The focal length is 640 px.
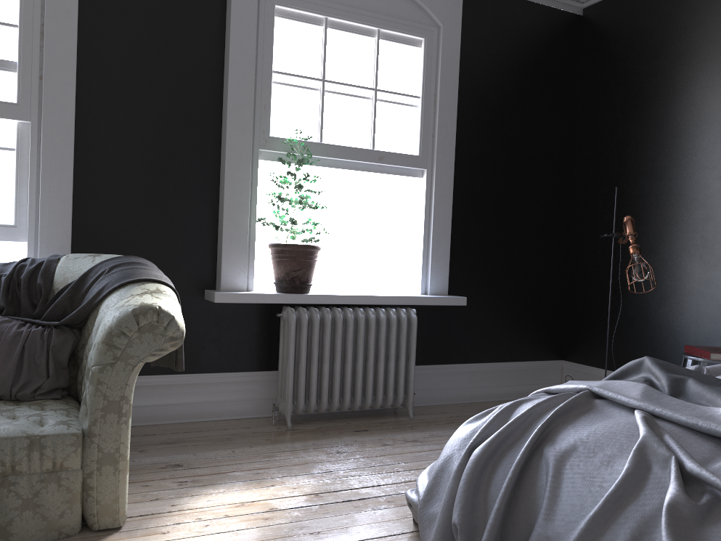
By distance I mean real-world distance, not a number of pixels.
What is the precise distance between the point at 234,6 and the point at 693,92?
339 cm

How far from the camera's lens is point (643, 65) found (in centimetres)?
524

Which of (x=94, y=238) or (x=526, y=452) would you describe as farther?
(x=94, y=238)

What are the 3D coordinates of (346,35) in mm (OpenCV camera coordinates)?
(-102, -1724, 4767)

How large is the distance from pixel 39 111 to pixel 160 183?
815mm

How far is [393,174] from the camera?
5013 mm

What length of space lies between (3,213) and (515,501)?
3.37m

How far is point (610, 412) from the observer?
7.65ft

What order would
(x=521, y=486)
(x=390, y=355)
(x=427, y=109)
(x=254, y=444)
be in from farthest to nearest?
(x=427, y=109)
(x=390, y=355)
(x=254, y=444)
(x=521, y=486)

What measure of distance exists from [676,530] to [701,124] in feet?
12.9

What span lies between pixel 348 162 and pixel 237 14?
1.26m

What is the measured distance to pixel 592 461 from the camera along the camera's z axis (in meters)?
2.08

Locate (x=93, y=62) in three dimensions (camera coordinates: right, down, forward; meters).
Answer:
(-1.69, -1.31, 4.10)

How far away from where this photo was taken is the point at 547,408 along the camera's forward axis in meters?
2.46

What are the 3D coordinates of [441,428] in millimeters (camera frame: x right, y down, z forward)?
(575, 1120, 4531)

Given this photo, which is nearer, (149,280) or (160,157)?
(149,280)

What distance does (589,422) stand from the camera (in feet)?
7.44

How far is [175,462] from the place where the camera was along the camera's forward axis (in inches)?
139

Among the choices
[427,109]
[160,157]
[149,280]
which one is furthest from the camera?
[427,109]

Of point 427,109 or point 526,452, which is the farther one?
point 427,109

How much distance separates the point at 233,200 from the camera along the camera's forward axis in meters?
4.38

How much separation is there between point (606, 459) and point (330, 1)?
3.80 meters

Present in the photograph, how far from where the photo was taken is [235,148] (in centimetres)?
438
